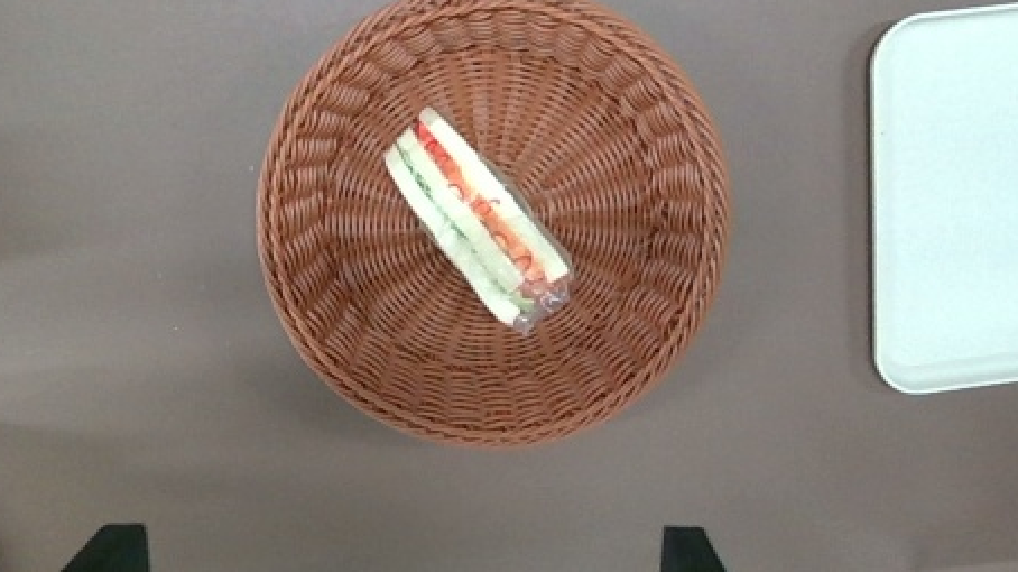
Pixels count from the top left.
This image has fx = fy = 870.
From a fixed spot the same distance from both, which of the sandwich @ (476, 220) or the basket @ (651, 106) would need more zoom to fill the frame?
the sandwich
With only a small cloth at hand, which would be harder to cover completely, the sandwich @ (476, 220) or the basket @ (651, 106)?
the basket
